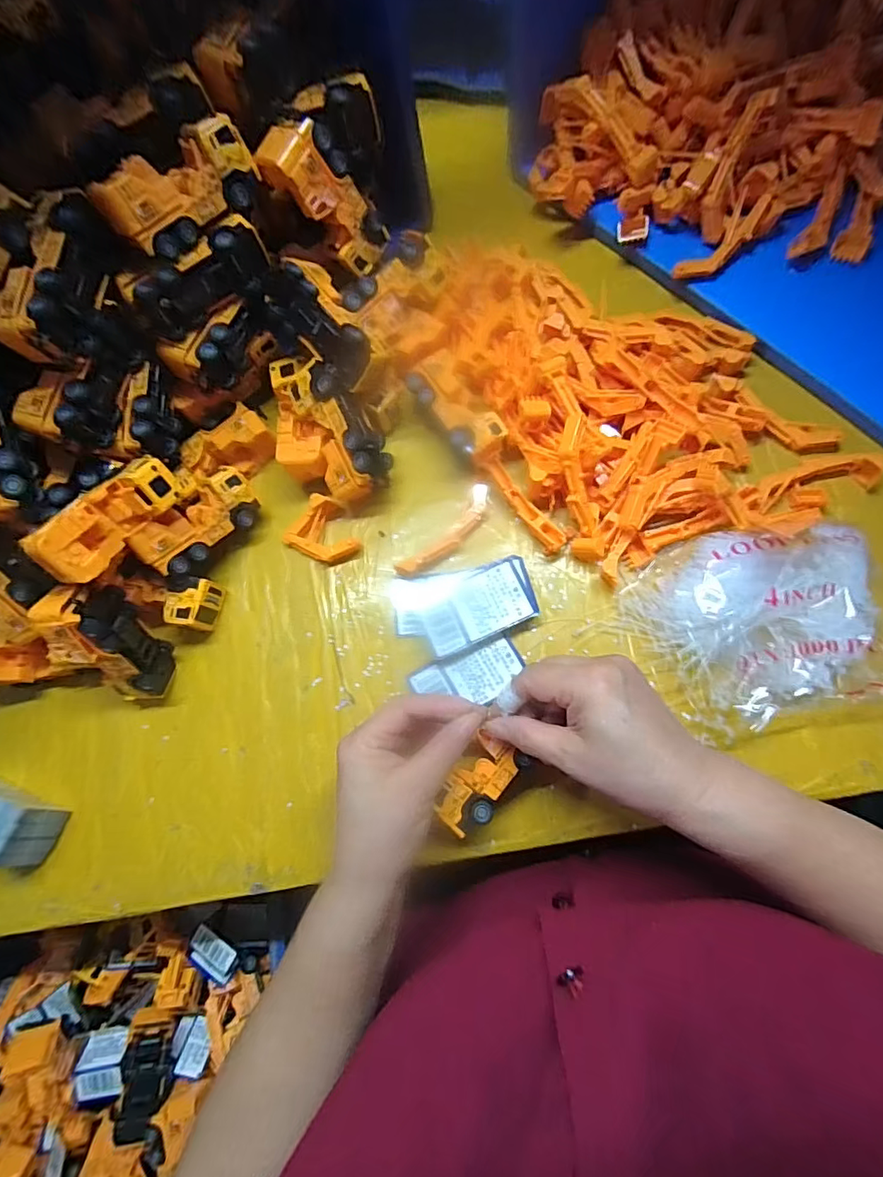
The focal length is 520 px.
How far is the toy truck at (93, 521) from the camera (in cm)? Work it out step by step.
Edge pixels: (45, 571), (173, 473)
True size ~ 10.6 cm
Size in pixels = sqrt((173 - 45)**2 + (571 - 473)**2) = 161 px
Distance from the camera = focal length * true size / size in pixels = 520 * 10.6 / 161 = 34.2 cm
